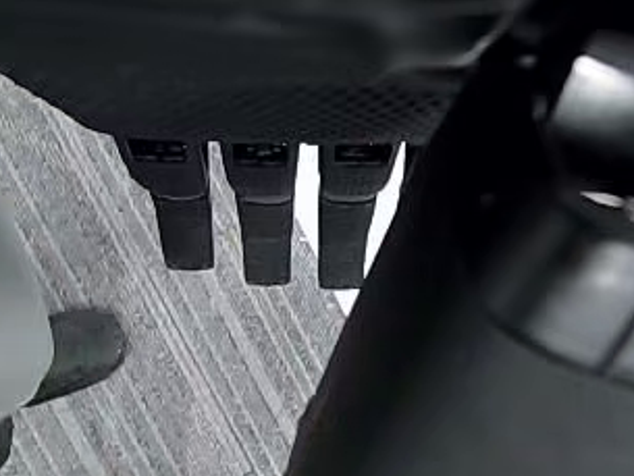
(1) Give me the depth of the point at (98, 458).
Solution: 52.0 cm
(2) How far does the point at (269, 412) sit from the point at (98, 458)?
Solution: 15.7 cm
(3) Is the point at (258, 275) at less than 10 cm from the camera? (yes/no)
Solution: No
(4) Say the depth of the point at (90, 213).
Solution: 56.6 cm
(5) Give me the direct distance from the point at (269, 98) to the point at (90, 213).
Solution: 52.7 cm
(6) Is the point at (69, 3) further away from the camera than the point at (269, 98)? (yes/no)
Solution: No
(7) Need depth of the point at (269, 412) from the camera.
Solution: 56.7 cm
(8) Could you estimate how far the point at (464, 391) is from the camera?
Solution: 4.2 cm
